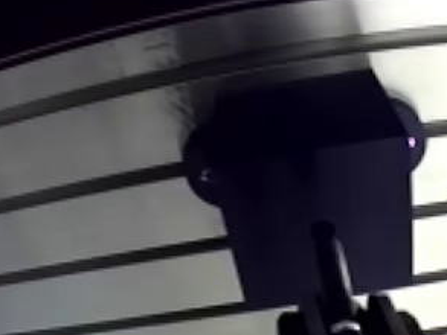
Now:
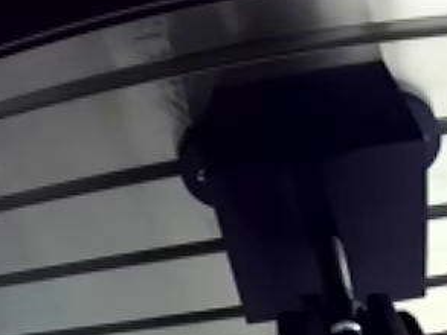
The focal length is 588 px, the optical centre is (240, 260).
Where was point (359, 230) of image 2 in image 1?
[349, 223]
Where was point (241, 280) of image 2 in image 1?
[244, 277]
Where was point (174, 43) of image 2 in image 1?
[181, 53]
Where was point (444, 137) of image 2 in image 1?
[429, 141]
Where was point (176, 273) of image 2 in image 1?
[178, 271]
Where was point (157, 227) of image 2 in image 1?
[161, 226]
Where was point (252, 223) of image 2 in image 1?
[251, 215]
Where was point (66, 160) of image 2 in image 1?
[76, 162]
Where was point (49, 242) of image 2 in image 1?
[58, 241]
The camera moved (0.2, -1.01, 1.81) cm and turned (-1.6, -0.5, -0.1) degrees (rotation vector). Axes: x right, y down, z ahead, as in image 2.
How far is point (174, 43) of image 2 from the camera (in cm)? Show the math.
Match in image 1: (181, 53)
Lens distortion: too large to triangulate
Estimated depth: about 23.0 cm
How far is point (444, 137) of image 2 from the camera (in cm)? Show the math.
Match in image 1: (429, 141)
Lens distortion: too large to triangulate
Estimated depth: about 25.9 cm
